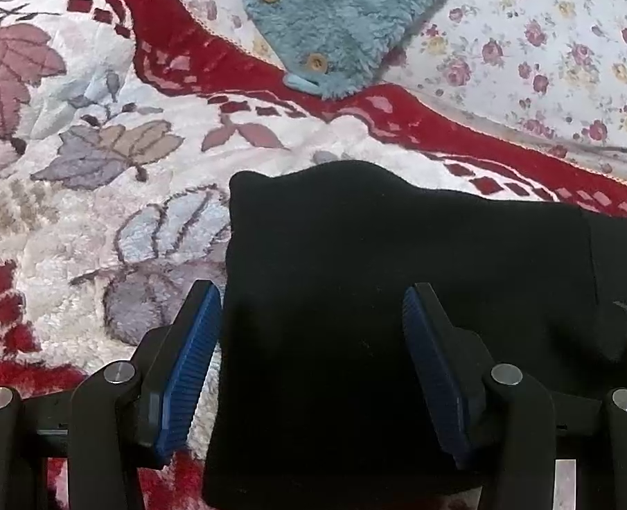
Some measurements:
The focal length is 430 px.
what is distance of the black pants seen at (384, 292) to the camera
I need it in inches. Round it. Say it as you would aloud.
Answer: Seven inches
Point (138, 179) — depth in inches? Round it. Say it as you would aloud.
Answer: Twelve inches
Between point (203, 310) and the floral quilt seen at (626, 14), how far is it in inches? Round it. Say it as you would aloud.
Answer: Twenty-three inches
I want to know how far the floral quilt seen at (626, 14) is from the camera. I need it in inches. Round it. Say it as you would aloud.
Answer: Fourteen inches
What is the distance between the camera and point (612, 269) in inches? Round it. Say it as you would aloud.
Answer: Seven inches
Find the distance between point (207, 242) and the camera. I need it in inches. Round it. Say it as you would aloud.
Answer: Ten inches
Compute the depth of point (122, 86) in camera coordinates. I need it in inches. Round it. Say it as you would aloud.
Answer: Sixteen inches
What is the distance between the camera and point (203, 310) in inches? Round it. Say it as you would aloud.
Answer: Four inches
